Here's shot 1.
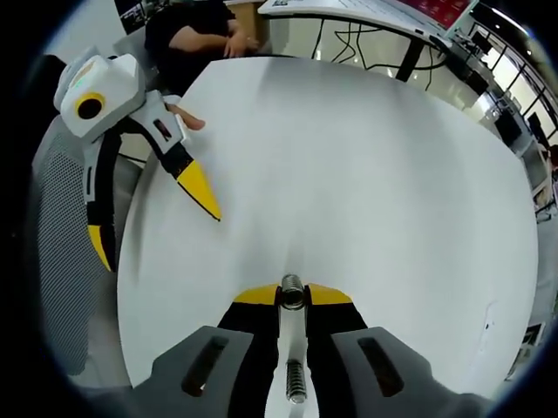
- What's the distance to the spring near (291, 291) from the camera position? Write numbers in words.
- Eleven centimetres
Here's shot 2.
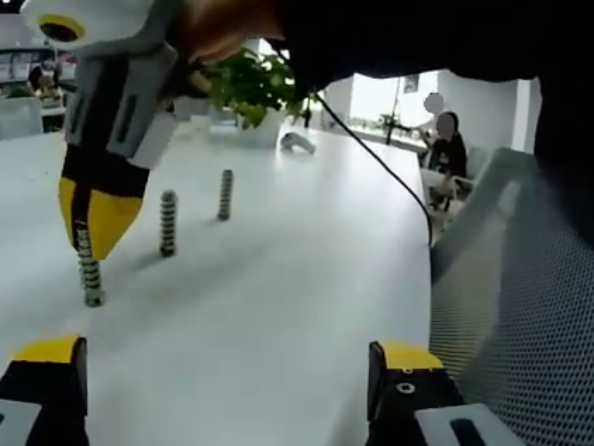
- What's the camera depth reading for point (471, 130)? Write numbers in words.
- Three hundred sixty-three centimetres
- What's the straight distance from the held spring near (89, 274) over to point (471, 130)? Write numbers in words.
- Four hundred fifty-eight centimetres
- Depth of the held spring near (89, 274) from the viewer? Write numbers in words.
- Fifteen centimetres
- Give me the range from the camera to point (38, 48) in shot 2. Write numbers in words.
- Two hundred fifty-eight centimetres
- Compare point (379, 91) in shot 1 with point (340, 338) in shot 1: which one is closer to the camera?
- Point (340, 338) in shot 1
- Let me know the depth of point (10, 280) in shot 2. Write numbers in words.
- Fifteen centimetres
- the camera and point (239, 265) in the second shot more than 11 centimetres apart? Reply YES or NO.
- YES
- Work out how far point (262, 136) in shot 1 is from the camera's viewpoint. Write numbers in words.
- Twenty-one centimetres
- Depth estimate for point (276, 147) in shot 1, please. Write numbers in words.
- Twenty centimetres
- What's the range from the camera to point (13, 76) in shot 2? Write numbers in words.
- Two hundred forty-one centimetres
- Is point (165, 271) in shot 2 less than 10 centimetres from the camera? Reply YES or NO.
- NO
